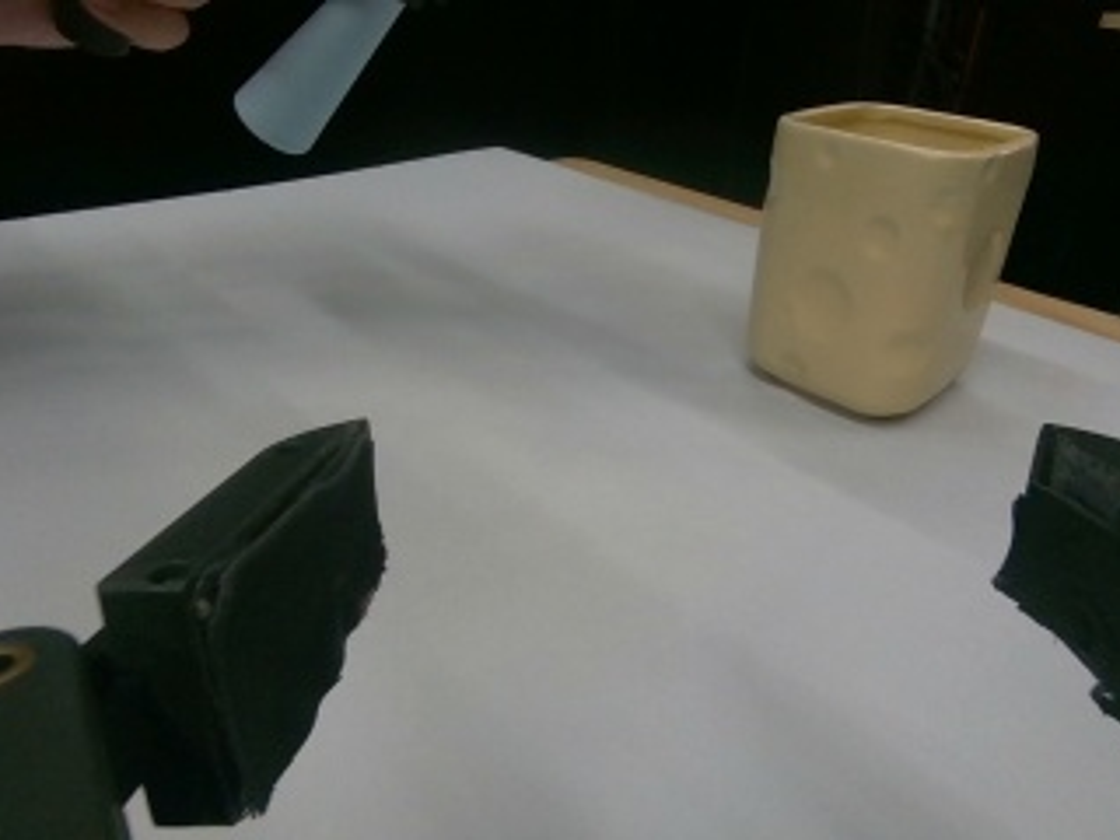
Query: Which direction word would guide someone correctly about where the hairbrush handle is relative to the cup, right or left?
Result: left
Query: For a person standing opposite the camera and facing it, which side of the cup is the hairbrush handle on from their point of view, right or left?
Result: right
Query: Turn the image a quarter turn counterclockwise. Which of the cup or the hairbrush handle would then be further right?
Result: the cup
